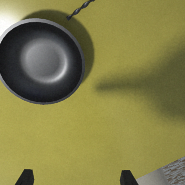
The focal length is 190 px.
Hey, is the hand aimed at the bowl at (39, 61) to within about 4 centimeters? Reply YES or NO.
NO

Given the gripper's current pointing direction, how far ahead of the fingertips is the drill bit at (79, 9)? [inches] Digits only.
4.7

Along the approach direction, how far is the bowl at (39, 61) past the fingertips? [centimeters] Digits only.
11.4

